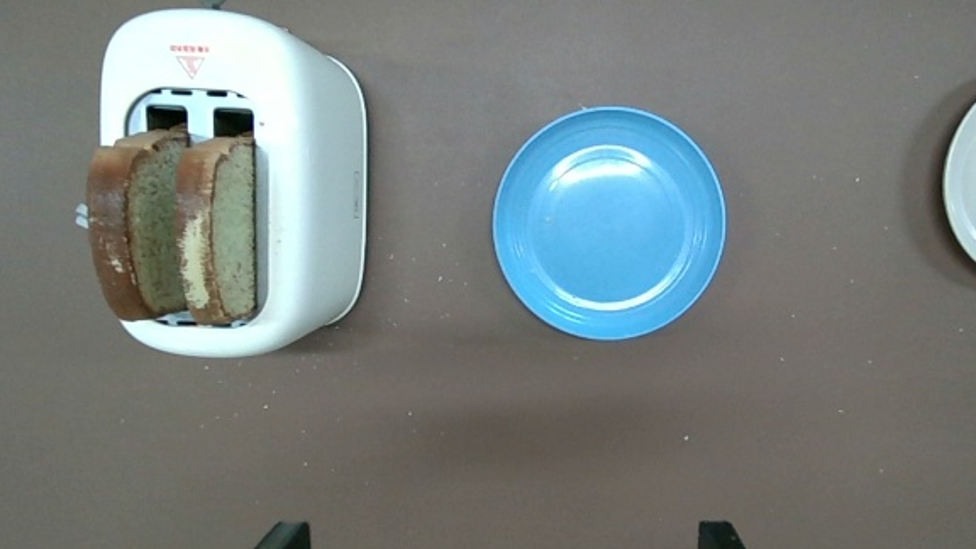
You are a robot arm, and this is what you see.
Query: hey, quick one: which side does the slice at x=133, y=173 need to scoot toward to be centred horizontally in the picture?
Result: Right
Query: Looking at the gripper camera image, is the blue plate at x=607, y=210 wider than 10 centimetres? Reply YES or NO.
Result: YES
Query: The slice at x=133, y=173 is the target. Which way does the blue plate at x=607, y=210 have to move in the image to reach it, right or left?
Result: Left
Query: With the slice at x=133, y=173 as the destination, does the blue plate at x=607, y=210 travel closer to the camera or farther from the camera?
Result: Closer
